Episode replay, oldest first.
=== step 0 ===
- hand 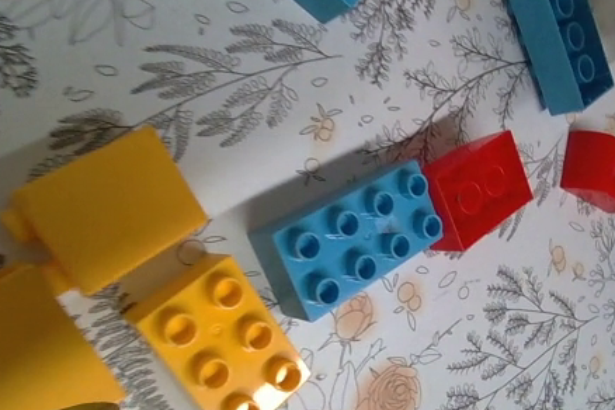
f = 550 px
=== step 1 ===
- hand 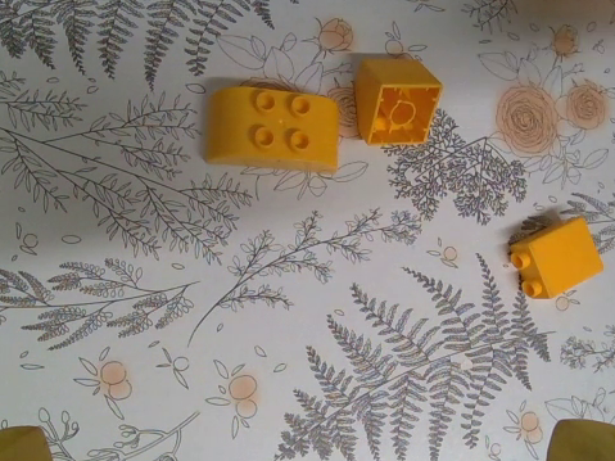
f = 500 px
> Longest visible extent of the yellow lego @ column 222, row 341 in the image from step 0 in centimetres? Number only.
4.9
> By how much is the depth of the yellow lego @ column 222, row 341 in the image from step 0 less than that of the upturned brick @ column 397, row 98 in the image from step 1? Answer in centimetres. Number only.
7.8
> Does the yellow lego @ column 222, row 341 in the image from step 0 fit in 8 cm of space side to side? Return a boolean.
true
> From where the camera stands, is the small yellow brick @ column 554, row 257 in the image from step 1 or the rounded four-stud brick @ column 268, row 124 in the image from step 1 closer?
rounded four-stud brick
